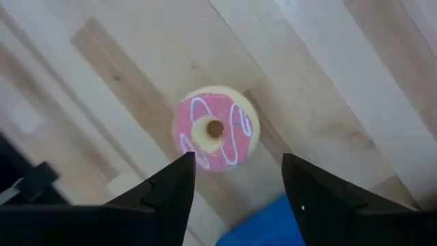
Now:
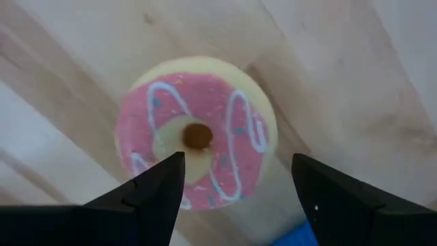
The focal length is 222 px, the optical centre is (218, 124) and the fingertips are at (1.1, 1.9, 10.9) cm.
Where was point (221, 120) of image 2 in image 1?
[227, 117]
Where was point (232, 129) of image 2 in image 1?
[232, 122]
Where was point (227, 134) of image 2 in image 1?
[230, 125]
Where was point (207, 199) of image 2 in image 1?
[219, 163]
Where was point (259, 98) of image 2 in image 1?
[247, 107]
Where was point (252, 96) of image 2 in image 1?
[243, 105]
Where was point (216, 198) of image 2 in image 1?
[223, 162]
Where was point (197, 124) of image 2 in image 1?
[215, 120]
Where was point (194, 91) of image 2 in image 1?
[214, 102]
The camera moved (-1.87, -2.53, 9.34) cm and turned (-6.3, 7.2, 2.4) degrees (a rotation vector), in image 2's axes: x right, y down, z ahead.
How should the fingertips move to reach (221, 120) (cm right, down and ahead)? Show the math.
Same point in image 1: (227, 117)
Lens distortion: small
Without the rotation = (227, 117) rotated by (6.3, -7.2, -2.4) degrees = (198, 93)
Shift in y = 93 - 120 = -27 px
Pixels from centre = 93 - 124 = -31 px
Depth = (focal length * move down - pixels from centre * move ahead) / shift = (222 * (-2.53) - (-31) * 9.34) / (-27) = (-561.66 - (-289.54)) / (-27) = -272.12 / (-27) = 10.1 cm
Right of the camera = (x - centre x) * depth / focal length = (221 - 218) * 10.1 / 222 = 0.1 cm
Down from the camera = (y - centre y) * depth / focal length = (120 - 124) * 10.1 / 222 = -0.2 cm
Offset = (right, down, depth) - fingertips = (0.1, -0.2, 10.1) - (1.1, 1.9, 10.9) = (-1.0, -2.1, -0.8) cm
Would the fingertips close on that exact spot? no
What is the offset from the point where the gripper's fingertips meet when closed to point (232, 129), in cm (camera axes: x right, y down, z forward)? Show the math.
Same point in image 1: (232, 122)
Lens distortion: small
Without the rotation = (232, 122) rotated by (6.3, -7.2, -2.4) degrees = (203, 97)
Shift in y = 97 - 129 = -32 px
Pixels from centre = 97 - 124 = -27 px
Depth = (focal length * move down - pixels from centre * move ahead) / shift = (222 * (-2.53) - (-27) * 9.34) / (-32) = (-561.66 - (-252.18)) / (-32) = -309.48 / (-32) = 9.7 cm
Right of the camera = (x - centre x) * depth / focal length = (232 - 218) * 9.7 / 222 = 0.6 cm
Down from the camera = (y - centre y) * depth / focal length = (129 - 124) * 9.7 / 222 = 0.2 cm
Offset = (right, down, depth) - fingertips = (0.6, 0.2, 9.7) - (1.1, 1.9, 10.9) = (-0.5, -1.7, -1.2) cm
Would the fingertips close on that exact spot? no
